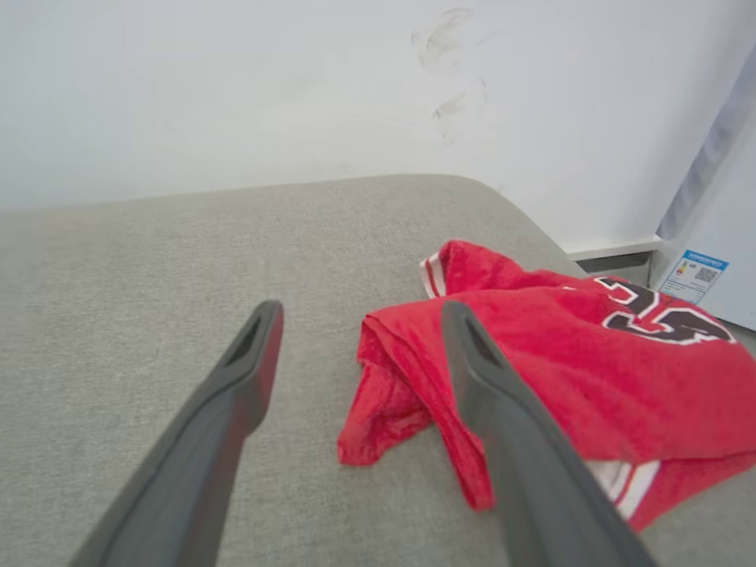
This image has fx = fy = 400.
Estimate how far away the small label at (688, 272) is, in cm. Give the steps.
Real size ≈ 8.0 cm
Opposite edges: (677, 263), (709, 288)
Size in pixels = √((709 − 677)² + (288 − 263)²) = 41 px
Depth = focal length × real size / size in pixels = 400 × 8.0 / 41 = 78.0 cm
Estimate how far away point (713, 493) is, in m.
0.197
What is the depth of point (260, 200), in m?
0.398
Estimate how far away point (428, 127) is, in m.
0.595
